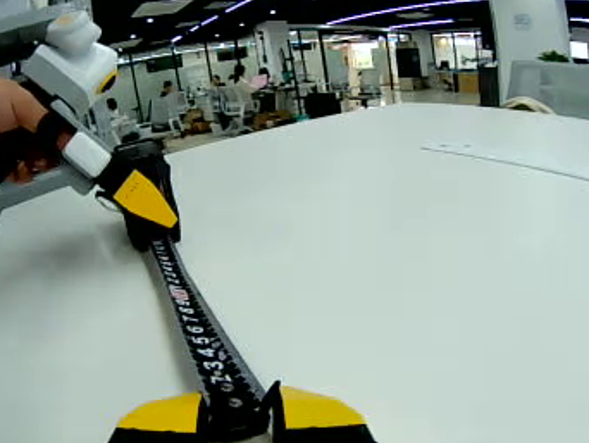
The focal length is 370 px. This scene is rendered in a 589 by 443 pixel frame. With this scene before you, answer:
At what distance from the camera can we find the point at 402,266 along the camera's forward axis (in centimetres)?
22.0

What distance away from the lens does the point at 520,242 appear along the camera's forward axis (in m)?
0.22

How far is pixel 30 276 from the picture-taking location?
0.25m

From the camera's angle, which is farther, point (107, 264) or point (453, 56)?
point (453, 56)

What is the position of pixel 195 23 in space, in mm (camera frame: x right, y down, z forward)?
(-1481, -3164, 5024)

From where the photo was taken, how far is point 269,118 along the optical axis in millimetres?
4538

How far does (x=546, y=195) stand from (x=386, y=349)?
26.0 cm

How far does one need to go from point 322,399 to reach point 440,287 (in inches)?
4.89

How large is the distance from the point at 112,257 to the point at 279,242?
0.462 ft

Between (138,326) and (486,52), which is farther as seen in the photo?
(486,52)

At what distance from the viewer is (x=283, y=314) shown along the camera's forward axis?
0.19 meters

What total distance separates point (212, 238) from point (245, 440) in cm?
19.4

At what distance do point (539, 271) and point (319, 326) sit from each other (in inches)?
5.65

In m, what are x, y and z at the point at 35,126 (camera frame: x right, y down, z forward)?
(-0.191, -0.072, 0.216)

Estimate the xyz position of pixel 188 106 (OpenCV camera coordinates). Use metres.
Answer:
(-1.539, -1.724, 5.054)

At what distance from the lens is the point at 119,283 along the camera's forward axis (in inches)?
9.19

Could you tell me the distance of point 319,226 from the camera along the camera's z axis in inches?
11.46

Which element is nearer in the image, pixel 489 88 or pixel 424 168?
pixel 424 168

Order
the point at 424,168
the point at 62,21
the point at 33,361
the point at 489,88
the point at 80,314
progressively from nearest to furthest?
the point at 33,361, the point at 80,314, the point at 62,21, the point at 424,168, the point at 489,88

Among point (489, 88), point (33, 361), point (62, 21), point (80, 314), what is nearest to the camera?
point (33, 361)

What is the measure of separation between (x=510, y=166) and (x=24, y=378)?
1.650ft

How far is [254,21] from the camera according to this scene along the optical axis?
210.09 inches

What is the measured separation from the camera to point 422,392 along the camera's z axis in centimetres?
12.9
